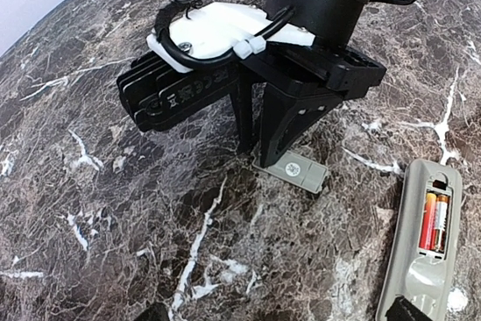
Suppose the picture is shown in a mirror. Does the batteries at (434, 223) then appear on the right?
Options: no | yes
no
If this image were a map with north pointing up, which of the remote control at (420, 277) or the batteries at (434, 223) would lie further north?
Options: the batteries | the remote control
the batteries
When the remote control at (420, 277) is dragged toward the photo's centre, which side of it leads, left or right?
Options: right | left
left
